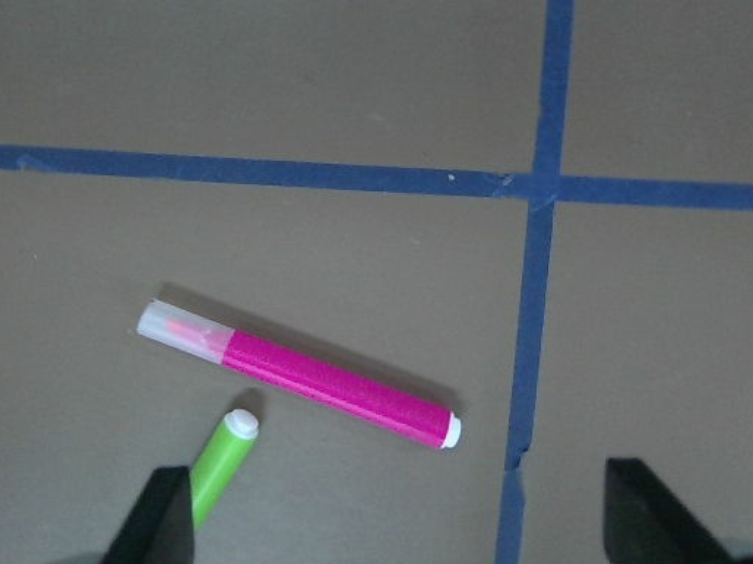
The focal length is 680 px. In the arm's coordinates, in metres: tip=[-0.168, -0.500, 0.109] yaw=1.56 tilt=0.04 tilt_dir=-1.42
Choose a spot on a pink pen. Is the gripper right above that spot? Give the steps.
Pink pen: pixel (420, 420)
Spot straight below the gripper: (386, 353)
Error right in the picture: about 0.012 m
Error up in the picture: about -0.023 m
Picture right, in the arm's axes = (cos(yaw), sin(yaw)) = (cos(1.56), sin(1.56)) = (0.011, 1.000)
Picture up, in the arm's axes = (-sin(yaw), cos(yaw)) = (-1.000, 0.011)
Move = error right * picture right + error up * picture up = 0.012 * (0.011, 1.000) + (-0.023) * (-1.000, 0.011) = (0.023, 0.012) m
New position = tip + move = (-0.168, -0.500) + (0.023, 0.012) = (-0.145, -0.488) m
Distance to move = sqrt(0.023^2 + 0.012^2) = 0.026 m
Lined up (within 0.02 m)? 0.026 >= 0.02, so no
